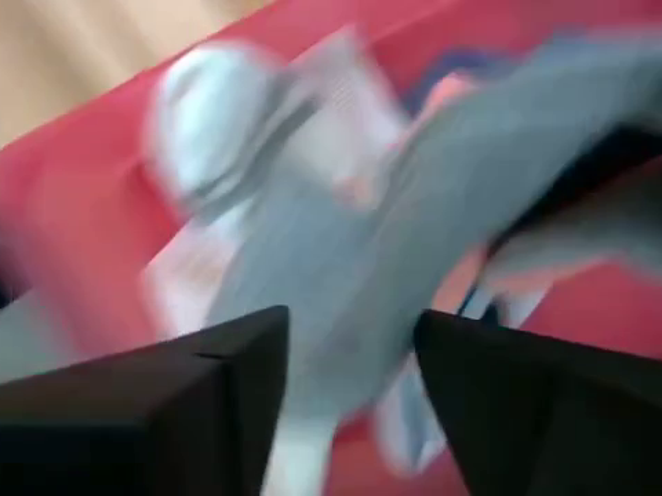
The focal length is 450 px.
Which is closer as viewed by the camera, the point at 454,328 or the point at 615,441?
the point at 615,441

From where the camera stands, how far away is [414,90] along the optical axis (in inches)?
6.98

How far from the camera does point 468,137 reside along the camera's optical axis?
0.365 feet

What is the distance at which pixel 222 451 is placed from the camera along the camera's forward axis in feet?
0.201

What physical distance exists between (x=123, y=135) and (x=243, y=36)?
65 millimetres

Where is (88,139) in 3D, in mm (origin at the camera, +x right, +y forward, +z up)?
(-104, 187, 46)

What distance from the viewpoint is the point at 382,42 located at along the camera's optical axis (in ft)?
0.573

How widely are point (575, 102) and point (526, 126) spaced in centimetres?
1.3

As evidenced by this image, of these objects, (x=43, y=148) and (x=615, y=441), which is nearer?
(x=615, y=441)

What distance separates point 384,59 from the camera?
17.6 centimetres

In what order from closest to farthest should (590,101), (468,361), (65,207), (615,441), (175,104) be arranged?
(615,441), (468,361), (590,101), (175,104), (65,207)

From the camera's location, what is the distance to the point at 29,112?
0.632ft

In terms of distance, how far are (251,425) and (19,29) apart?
0.667ft

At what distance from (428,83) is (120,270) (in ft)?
0.501

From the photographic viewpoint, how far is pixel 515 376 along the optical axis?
7.2 centimetres

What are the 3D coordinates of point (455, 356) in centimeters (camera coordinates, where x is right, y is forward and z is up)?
(2.5, 9.1, -2.2)

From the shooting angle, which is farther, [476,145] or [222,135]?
[222,135]

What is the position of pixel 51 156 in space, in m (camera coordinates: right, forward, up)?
(-0.121, 0.189, 0.040)

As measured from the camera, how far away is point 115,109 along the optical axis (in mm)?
183

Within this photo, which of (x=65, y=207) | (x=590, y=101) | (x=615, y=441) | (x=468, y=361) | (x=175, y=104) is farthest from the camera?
(x=65, y=207)

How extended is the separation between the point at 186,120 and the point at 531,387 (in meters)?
0.144

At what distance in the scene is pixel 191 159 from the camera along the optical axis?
16.6cm
